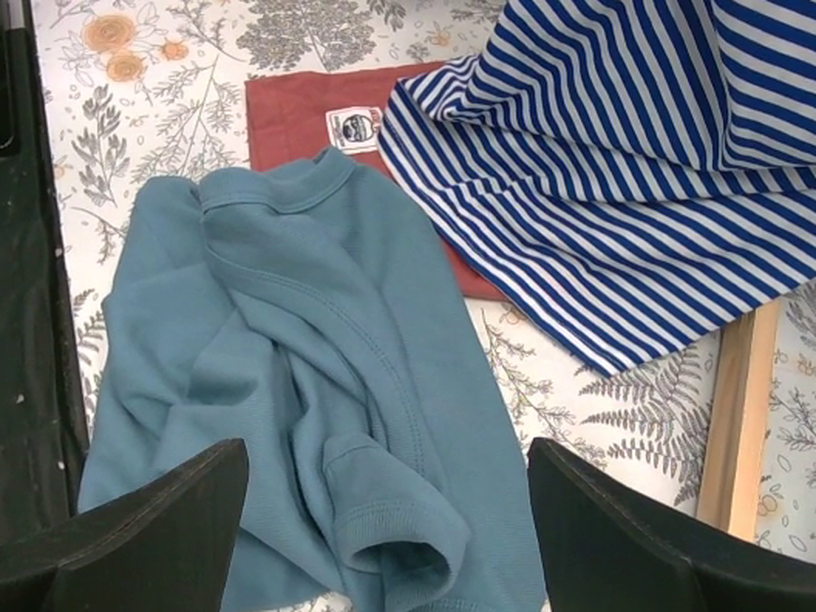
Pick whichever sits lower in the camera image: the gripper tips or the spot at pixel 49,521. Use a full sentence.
In the camera image, the spot at pixel 49,521 appears lower than the gripper tips.
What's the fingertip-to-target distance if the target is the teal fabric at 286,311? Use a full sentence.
The teal fabric at 286,311 sits 8.0 inches from the gripper's fingertips.
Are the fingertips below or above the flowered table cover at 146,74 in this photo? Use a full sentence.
The fingertips appear below the flowered table cover at 146,74 in the photo.
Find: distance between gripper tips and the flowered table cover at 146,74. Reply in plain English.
Straight-line range from the fingertips to the flowered table cover at 146,74: 16.9 inches.
